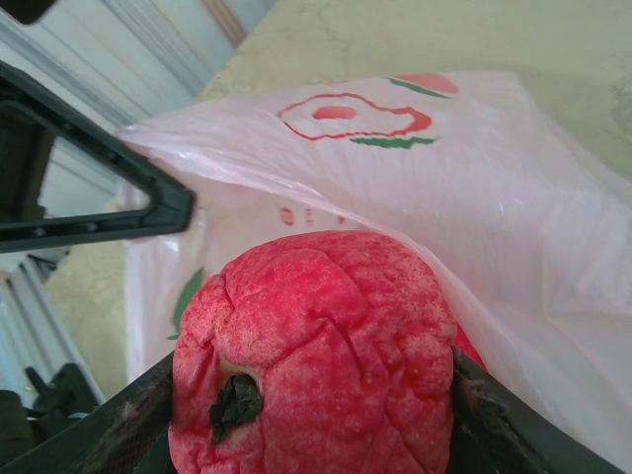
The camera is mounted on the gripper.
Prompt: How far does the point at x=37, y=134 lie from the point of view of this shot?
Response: 13 cm

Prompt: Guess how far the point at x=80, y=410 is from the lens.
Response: 43 cm

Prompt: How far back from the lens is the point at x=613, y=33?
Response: 36 cm

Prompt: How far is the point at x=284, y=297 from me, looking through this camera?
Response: 7 cm

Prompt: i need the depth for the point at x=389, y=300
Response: 8 cm

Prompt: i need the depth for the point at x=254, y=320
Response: 7 cm

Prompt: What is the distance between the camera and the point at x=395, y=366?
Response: 7 cm

